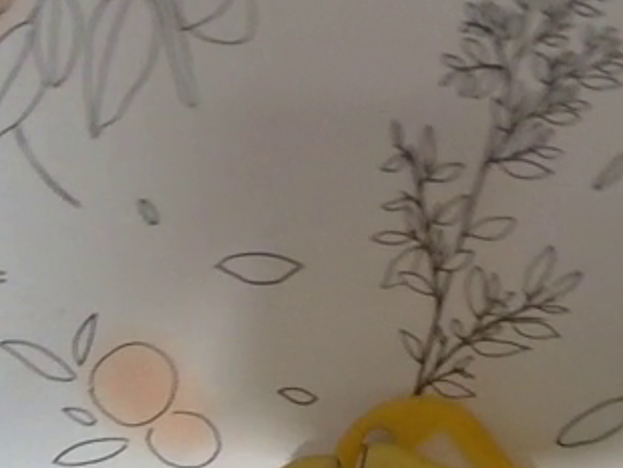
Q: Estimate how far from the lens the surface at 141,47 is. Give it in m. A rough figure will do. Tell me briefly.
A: In camera coordinates, the surface at 141,47 has a depth of 0.09 m.
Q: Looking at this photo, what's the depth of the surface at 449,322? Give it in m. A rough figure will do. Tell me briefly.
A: The surface at 449,322 appears at a camera distance of 0.09 m.
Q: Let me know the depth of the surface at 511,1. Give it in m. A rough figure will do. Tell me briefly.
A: From the viewpoint of this photo, the surface at 511,1 is 0.08 m away.
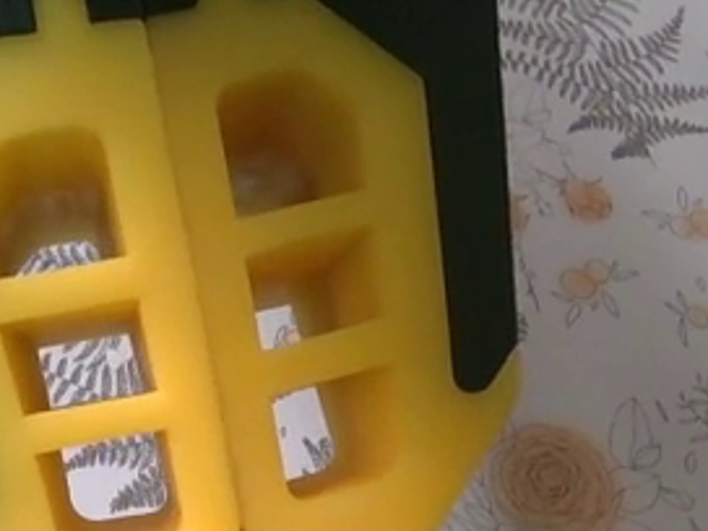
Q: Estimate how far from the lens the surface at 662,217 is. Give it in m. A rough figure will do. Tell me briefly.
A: In camera coordinates, the surface at 662,217 has a depth of 0.39 m.
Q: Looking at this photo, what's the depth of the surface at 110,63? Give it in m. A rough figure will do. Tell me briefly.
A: The surface at 110,63 appears at a camera distance of 0.07 m.
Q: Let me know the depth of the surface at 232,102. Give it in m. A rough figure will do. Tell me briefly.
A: From the viewpoint of this photo, the surface at 232,102 is 0.08 m away.
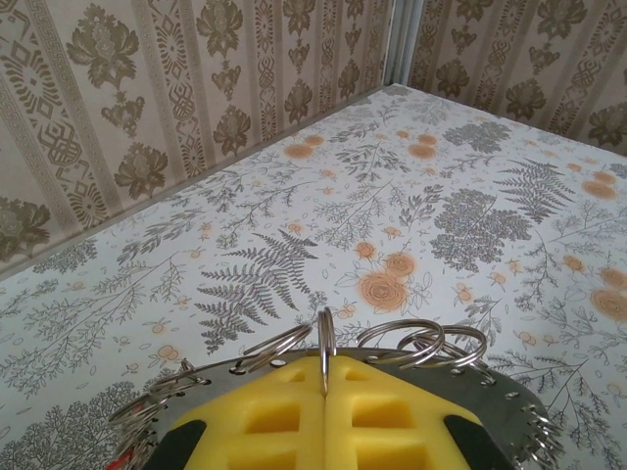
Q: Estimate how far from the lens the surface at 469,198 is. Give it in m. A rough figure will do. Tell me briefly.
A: In camera coordinates, the surface at 469,198 has a depth of 0.48 m.
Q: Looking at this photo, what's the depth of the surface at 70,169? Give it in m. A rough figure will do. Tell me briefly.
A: The surface at 70,169 appears at a camera distance of 0.39 m.
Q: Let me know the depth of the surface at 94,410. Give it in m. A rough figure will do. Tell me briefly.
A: From the viewpoint of this photo, the surface at 94,410 is 0.27 m away.
